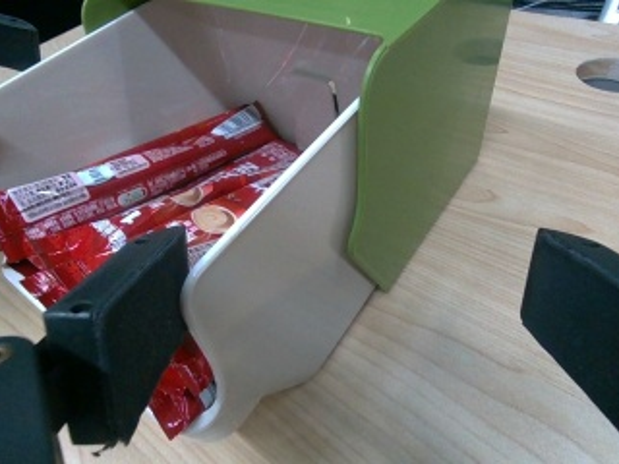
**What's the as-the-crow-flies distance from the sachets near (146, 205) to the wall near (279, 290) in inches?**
~4.0in.

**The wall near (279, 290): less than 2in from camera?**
No.

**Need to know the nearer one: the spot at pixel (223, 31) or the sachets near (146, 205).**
The sachets near (146, 205).

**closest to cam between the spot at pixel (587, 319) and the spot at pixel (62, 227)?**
The spot at pixel (587, 319).

